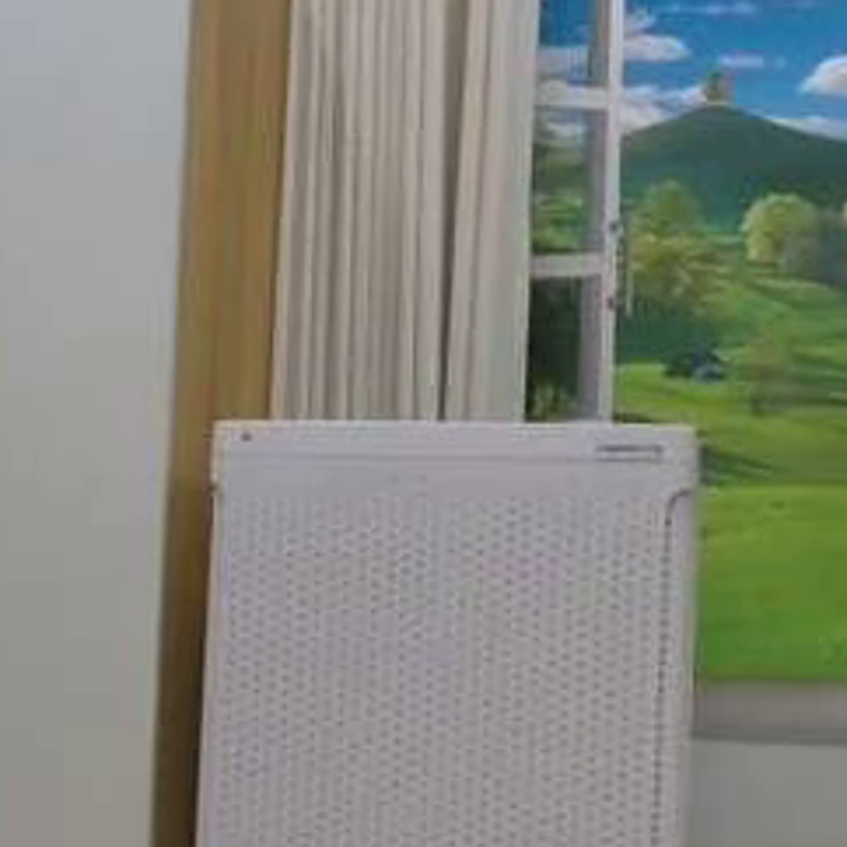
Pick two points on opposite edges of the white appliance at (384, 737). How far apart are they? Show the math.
Real size ≈ 53.9 cm
Edge pixels: (204, 730), (687, 751)
Size in pixels = √((687 − 204)² + (751 − 730)²) = 483 px
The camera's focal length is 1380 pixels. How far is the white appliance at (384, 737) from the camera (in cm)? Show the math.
Depth = focal length × real size ÷ size in pixels = 1380 × 53.9 ÷ 483 = 154.0 cm
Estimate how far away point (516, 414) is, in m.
1.944
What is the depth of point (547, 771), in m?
1.489
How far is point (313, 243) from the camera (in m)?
1.941
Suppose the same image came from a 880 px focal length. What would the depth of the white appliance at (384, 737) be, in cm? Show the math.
Depth = focal length × real size ÷ size in pixels = 880 × 53.9 ÷ 483 = 98.2 cm
